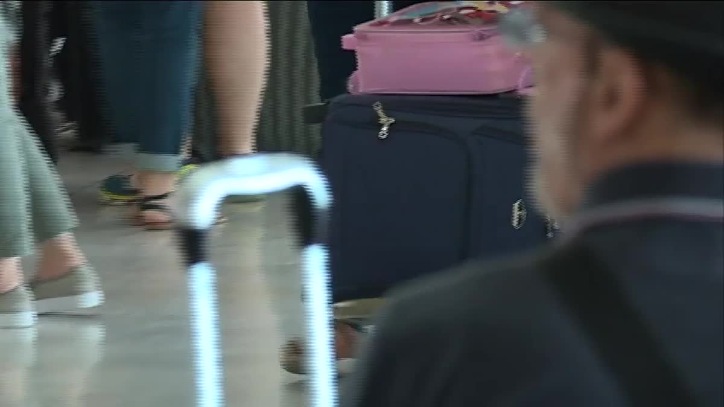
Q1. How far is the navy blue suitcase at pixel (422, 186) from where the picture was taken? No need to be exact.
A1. 384 cm.

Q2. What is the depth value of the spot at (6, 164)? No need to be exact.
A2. 423 cm.

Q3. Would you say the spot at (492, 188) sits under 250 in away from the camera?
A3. Yes.

